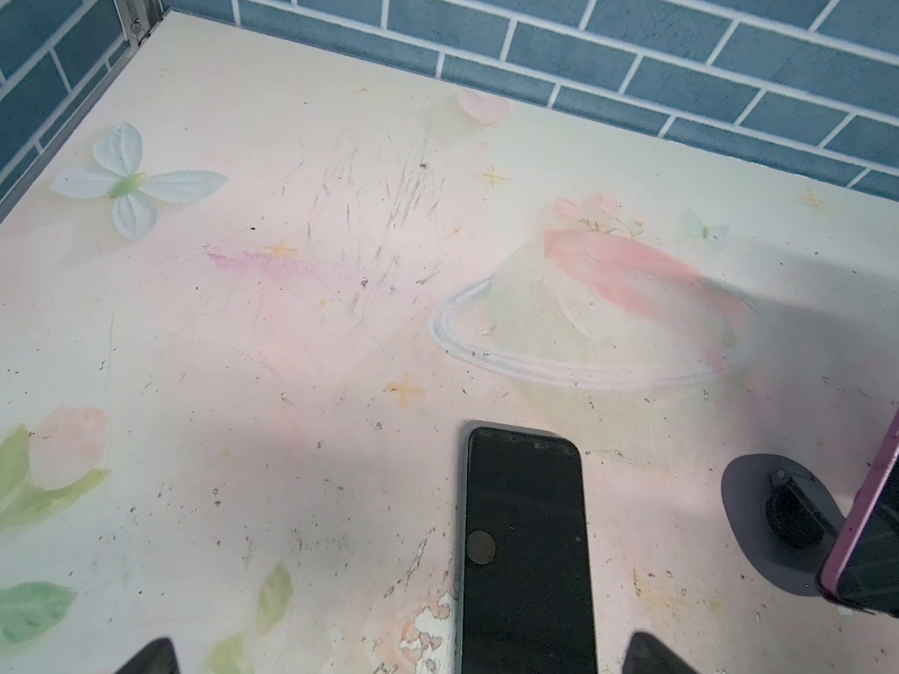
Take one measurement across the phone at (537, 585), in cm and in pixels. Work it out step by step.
Actual size ≈ 7.2 cm
Edges: (461, 583), (591, 587)
Apparent size = √((591 - 461)² + (587 - 583)²) = 130 px
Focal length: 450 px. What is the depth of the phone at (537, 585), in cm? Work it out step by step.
Distance = focal length × actual size / apparent size = 450 × 7.2 / 130 = 24.9 cm
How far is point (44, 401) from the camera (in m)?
0.262
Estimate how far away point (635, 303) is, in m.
0.356
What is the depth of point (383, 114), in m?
0.420
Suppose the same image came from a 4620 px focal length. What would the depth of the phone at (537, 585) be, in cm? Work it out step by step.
Distance = focal length × actual size / apparent size = 4620 × 7.2 / 130 = 255.9 cm
